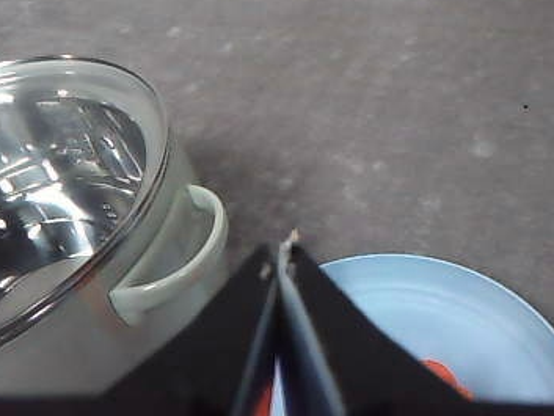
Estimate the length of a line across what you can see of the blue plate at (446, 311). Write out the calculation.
Actual span: about 5.3 cm
Edge pixels: (438, 361), (492, 282)
Span in pixels = sqrt((492 - 438)^2 + (361 - 282)^2) = 96 px
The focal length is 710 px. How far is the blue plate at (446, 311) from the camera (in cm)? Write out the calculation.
Depth = focal length * actual span / span in pixels = 710 * 5.3 / 96 = 39.2 cm
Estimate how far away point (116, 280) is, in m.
0.318
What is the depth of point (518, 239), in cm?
43.9
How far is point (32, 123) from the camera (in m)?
0.454
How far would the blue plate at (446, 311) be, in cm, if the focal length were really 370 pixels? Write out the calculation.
Depth = focal length * actual span / span in pixels = 370 * 5.3 / 96 = 20.4 cm
